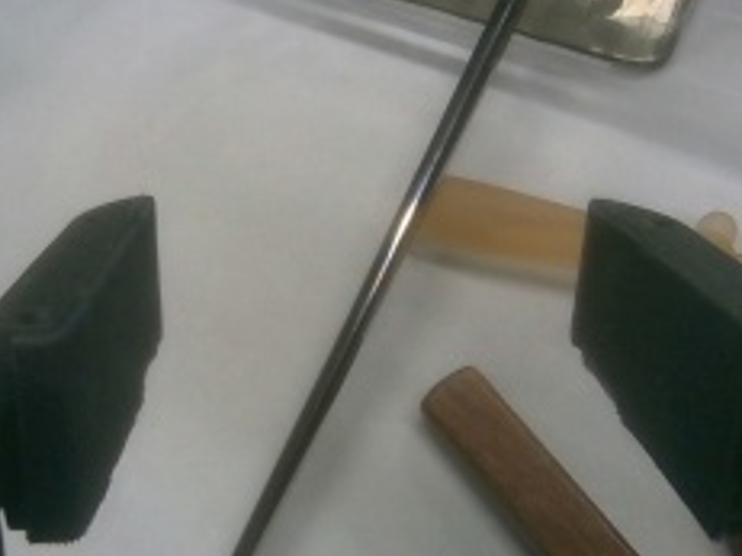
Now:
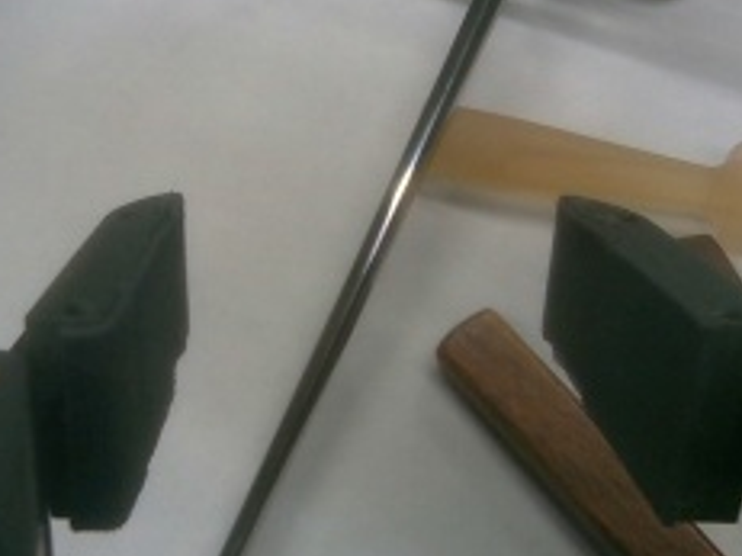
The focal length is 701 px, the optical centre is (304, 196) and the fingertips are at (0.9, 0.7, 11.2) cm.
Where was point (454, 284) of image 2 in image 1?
[440, 340]
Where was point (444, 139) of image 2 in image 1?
[433, 205]
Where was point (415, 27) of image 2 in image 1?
[412, 96]
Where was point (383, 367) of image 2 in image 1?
[372, 417]
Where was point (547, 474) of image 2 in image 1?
[519, 522]
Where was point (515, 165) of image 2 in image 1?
[500, 230]
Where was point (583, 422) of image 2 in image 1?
[553, 475]
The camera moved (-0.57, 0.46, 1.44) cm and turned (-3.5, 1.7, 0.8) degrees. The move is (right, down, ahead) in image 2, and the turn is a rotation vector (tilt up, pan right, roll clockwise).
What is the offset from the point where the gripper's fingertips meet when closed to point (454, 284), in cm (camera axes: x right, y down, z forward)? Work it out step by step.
Same point in image 1: (440, 340)
Lens distortion: small
Without the rotation = (440, 340) rotated by (3.5, -1.7, -0.8) degrees = (419, 293)
Shift in x = 419 - 454 = -35 px
Pixels from centre = 419 - 304 = 115 px
Depth = (focal length * move right - pixels from centre * move ahead) / shift = (701 * (-0.57) - 115 * 1.44) / (-35) = (-399.57 - 165.6) / (-35) = -565.17 / (-35) = 16.1 cm
Right of the camera = (x - centre x) * depth / focal length = (454 - 304) * 16.1 / 701 = 3.4 cm
Down from the camera = (y - centre y) * depth / focal length = (284 - 196) * 16.1 / 701 = 2.0 cm
From the fingertips = (right, down, depth) - fingertips = (3.4, 2.0, 16.1) - (0.9, 0.7, 11.2) = (2.5, 1.3, 4.9) cm
Between the fingers? no
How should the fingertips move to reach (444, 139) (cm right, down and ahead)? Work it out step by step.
Same point in image 1: (433, 205)
Lens distortion: small
Without the rotation = (433, 205) rotated by (3.5, -1.7, -0.8) degrees = (412, 161)
Shift in x = 412 - 444 = -32 px
Pixels from centre = 412 - 304 = 108 px
Depth = (focal length * move right - pixels from centre * move ahead) / shift = (701 * (-0.57) - 108 * 1.44) / (-32) = (-399.57 - 155.52) / (-32) = -555.09 / (-32) = 17.3 cm
Right of the camera = (x - centre x) * depth / focal length = (444 - 304) * 17.3 / 701 = 3.5 cm
Down from the camera = (y - centre y) * depth / focal length = (139 - 196) * 17.3 / 701 = -1.4 cm
From the fingertips = (right, down, depth) - fingertips = (3.5, -1.4, 17.3) - (0.9, 0.7, 11.2) = (2.6, -2.1, 6.1) cm
Between the fingers? no
